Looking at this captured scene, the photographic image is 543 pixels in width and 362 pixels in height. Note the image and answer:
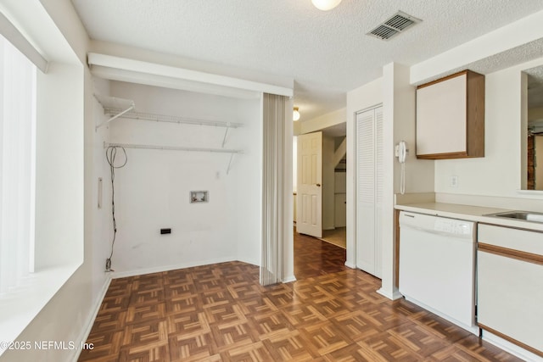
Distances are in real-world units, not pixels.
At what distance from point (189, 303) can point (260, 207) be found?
1.33 metres

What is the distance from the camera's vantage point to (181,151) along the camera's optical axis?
339cm

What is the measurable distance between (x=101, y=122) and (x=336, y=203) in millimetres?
4826

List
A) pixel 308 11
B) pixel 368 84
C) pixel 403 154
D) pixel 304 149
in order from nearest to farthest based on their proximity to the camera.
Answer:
pixel 308 11
pixel 403 154
pixel 368 84
pixel 304 149

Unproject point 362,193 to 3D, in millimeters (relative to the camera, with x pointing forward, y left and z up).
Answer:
(3346, -1227, -171)

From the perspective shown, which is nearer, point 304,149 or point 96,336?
point 96,336

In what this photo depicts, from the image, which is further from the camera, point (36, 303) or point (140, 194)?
point (140, 194)

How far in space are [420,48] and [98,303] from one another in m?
3.90

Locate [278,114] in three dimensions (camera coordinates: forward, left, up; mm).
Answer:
(2969, -86, 790)

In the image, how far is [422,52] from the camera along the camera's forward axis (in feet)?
7.94

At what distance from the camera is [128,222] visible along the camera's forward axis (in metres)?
3.11

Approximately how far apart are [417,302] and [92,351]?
2.78 metres

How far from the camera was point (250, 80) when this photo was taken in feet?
9.38

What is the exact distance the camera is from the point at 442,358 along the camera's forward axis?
68.1 inches

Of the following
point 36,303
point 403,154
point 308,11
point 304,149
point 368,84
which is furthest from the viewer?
point 304,149

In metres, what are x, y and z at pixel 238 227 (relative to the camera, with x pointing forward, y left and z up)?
(3.73, 0.49, -0.70)

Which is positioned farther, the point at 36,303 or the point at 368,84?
the point at 368,84

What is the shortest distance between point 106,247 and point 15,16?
7.52 feet

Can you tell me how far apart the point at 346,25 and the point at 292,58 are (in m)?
0.69

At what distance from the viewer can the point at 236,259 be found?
3.71 meters

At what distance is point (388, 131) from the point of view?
8.72 feet

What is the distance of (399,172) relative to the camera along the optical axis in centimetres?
264

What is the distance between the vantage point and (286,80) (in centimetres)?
305
